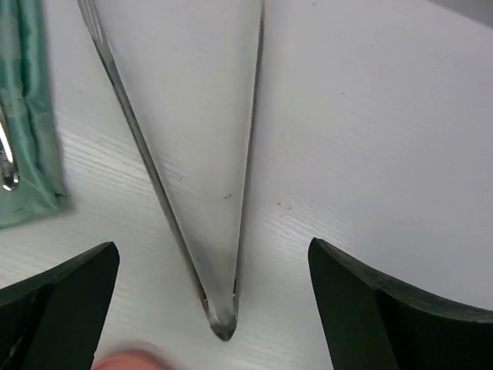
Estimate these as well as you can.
1. Along the line the hand is pointing, how far ahead of the fingertips does the green cloth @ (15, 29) lie?
A: 272 millimetres B: 150 millimetres
B
2. Operator question: is the green cloth on the right of the gripper?
A: Yes B: No
B
